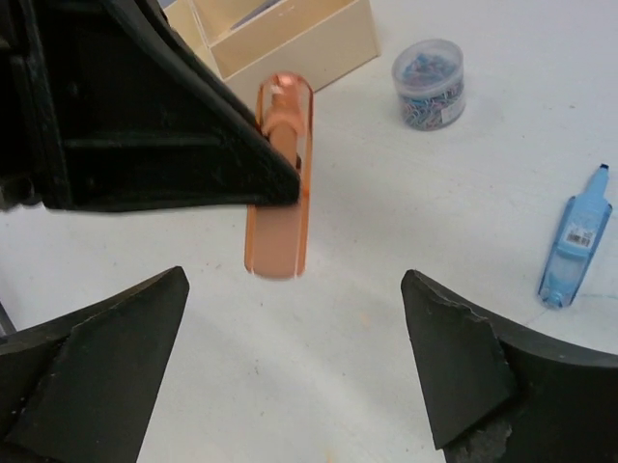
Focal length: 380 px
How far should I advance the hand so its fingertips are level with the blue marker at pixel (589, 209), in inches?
~4 inches
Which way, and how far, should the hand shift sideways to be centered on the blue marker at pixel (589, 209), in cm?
20 centimetres right
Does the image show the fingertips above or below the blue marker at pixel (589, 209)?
below
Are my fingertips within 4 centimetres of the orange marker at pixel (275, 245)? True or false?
true
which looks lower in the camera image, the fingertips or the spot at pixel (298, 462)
the spot at pixel (298, 462)
